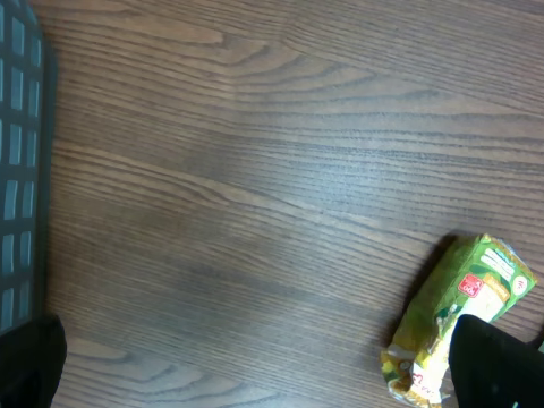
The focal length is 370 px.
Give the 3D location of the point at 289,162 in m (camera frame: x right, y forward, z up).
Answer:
(0.014, 0.313, 0.035)

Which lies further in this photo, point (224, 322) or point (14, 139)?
point (224, 322)

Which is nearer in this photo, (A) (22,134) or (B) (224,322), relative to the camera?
(A) (22,134)

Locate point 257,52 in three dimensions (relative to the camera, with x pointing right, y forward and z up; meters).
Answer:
(-0.012, 0.311, 0.128)

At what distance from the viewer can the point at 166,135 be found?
0.31m

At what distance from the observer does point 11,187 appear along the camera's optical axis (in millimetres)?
234

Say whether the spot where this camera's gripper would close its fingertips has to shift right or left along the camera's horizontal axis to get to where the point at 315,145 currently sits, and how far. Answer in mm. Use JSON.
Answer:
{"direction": "right", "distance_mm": 43}

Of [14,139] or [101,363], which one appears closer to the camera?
[14,139]

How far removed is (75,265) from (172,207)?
99 millimetres

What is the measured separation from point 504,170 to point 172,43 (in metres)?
0.30

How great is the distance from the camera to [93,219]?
0.31 m

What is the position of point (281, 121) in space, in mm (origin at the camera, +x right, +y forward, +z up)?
(8, 312, 69)

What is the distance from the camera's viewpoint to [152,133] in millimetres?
308

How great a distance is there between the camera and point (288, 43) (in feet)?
1.02

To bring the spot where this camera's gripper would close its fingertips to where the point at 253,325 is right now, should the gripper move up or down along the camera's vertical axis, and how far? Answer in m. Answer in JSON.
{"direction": "down", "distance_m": 0.070}

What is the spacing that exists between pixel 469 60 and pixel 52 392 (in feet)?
1.18

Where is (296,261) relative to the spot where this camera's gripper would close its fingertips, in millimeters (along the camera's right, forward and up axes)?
(26, 220, -15)

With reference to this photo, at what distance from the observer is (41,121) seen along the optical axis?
0.28 m

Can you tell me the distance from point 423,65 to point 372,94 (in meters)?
0.05

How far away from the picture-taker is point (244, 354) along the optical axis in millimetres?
314

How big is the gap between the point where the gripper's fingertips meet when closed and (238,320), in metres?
0.23

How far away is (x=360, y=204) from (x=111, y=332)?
0.790ft

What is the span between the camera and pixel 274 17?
311mm

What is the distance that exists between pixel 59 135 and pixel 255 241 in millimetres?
191

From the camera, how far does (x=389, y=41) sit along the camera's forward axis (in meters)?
0.32
